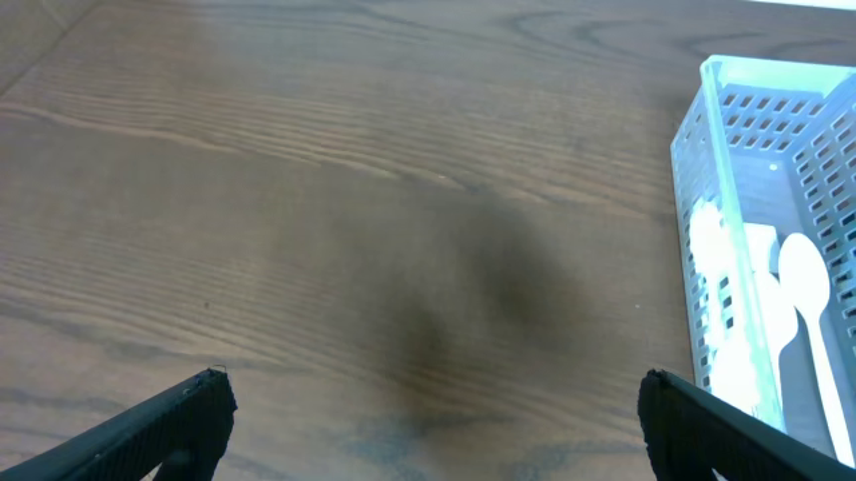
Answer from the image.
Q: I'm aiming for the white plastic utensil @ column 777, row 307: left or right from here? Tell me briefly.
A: For the white plastic utensil @ column 777, row 307, it's right.
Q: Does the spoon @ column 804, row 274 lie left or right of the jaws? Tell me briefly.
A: Right, that's it.
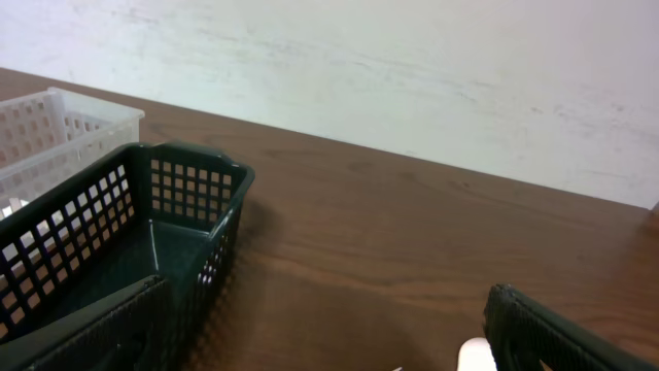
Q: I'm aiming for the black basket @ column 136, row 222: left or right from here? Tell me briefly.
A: For the black basket @ column 136, row 222, it's left.
